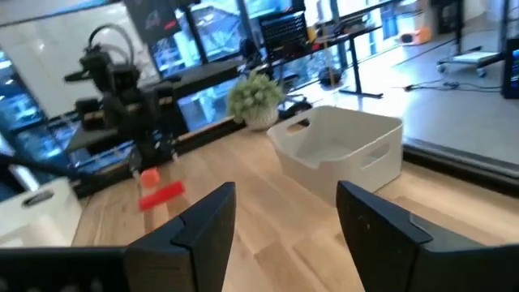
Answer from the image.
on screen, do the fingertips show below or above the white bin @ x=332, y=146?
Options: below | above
below

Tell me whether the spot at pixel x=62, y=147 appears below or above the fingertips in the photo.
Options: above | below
above

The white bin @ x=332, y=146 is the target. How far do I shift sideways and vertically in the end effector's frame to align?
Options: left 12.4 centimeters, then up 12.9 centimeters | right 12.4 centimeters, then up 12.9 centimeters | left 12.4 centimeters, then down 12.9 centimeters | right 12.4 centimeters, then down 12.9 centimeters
right 12.4 centimeters, then down 12.9 centimeters

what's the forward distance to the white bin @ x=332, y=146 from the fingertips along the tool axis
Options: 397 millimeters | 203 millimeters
397 millimeters

